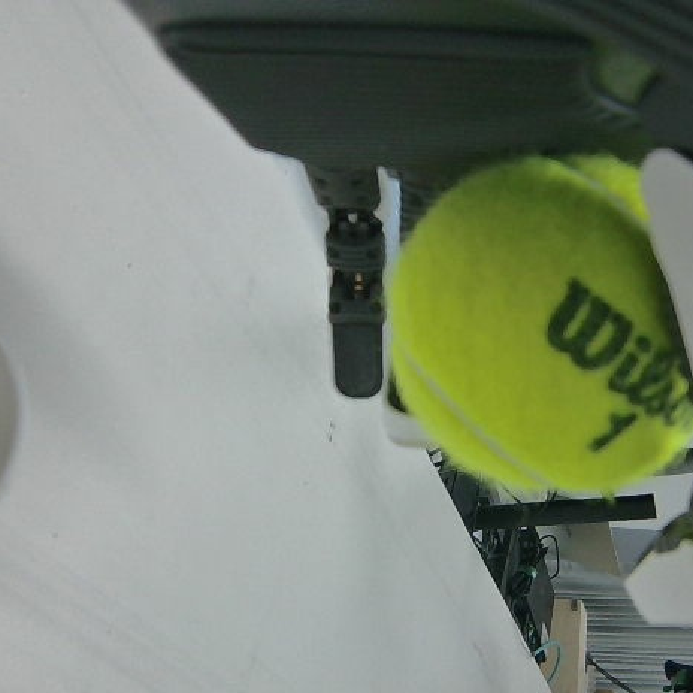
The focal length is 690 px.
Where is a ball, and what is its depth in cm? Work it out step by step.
Pixel: (538, 362)
Edge pixels: (490, 168), (571, 493)
Span in the image = sqrt((571 - 490)^2 + (493 - 168)^2) = 335 px
True span ≈ 4.9 cm
Distance = focal length * true span / span in the image = 690 * 4.9 / 335 = 10.1 cm
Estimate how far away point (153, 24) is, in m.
0.077
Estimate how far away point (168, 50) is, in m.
0.079
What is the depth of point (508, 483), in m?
0.109
